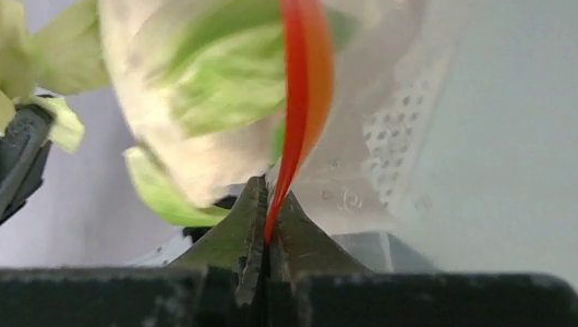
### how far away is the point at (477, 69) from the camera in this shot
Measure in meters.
The camera is separated from the point at (477, 69) by 0.362 meters.

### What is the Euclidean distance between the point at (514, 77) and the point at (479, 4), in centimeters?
Taking depth into account, the point at (514, 77) and the point at (479, 4) are 6.4 centimeters apart.

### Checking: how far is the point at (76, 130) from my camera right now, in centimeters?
In this image, the depth of the point at (76, 130) is roughly 22.4 centimeters.

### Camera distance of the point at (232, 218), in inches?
Looking through the camera, the point at (232, 218) is about 4.2 inches away.

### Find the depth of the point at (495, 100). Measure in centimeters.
The camera sees the point at (495, 100) at a depth of 35.0 centimeters.

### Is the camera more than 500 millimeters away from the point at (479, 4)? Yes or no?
no

